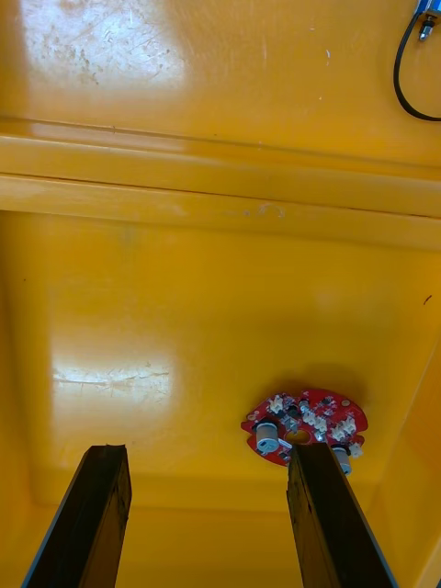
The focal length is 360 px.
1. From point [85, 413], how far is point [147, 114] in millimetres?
217 mm
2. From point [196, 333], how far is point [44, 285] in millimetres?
105 mm
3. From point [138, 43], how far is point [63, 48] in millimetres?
39 mm
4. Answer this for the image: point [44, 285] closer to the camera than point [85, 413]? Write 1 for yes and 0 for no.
1
